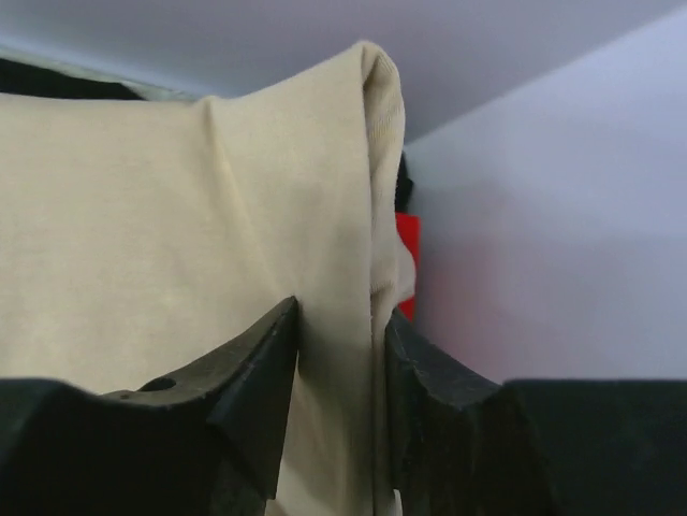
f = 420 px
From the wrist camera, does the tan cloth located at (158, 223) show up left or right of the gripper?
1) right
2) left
2)
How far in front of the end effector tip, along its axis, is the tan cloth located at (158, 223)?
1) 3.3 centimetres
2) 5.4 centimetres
1)
